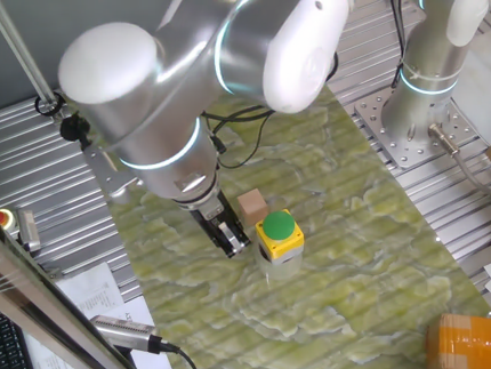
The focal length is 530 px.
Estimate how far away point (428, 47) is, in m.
1.021
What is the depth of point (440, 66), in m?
1.048
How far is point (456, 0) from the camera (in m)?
0.905
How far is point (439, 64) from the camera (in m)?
1.044
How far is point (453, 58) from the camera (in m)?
1.035
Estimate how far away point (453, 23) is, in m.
0.940
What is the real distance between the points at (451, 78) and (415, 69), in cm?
8.0
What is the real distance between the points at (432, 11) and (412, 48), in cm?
10.7
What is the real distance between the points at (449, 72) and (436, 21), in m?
0.132
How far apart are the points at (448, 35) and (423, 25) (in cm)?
5.9
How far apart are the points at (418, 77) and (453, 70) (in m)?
0.071
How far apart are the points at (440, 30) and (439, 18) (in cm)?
2.6
